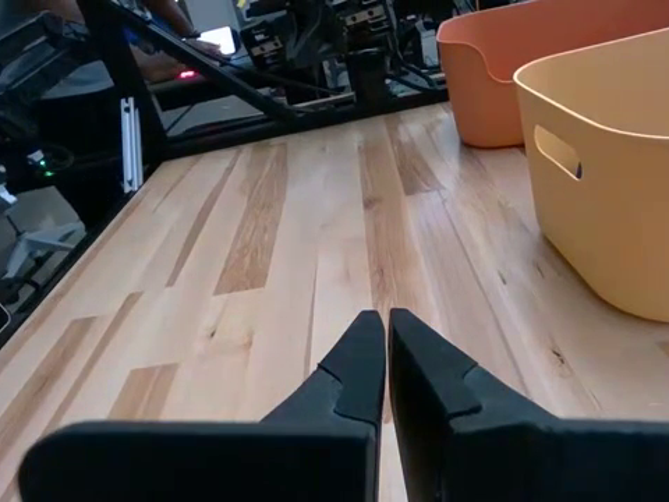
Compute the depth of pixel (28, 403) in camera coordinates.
31.7 cm
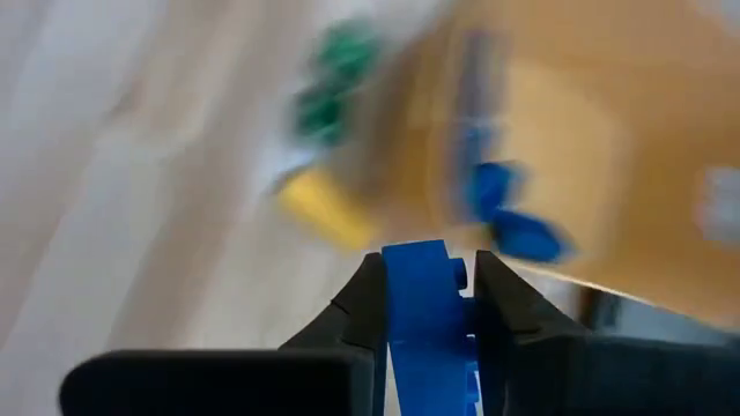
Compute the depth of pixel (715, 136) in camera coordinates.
29.5 cm
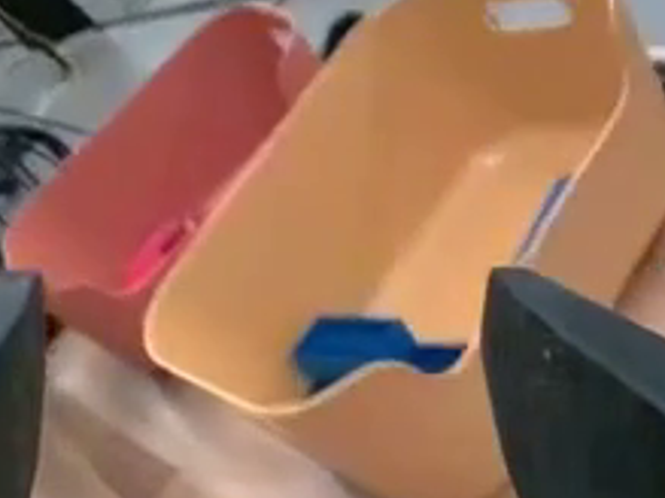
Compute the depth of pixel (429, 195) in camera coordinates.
61.2 cm
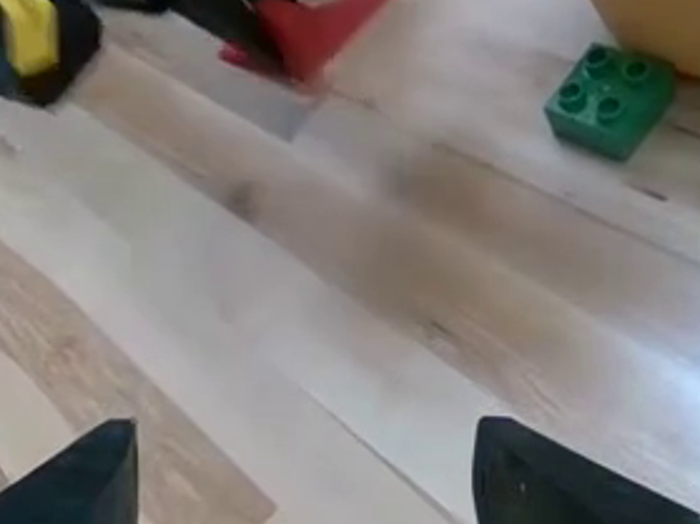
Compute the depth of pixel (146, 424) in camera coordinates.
37.3 cm
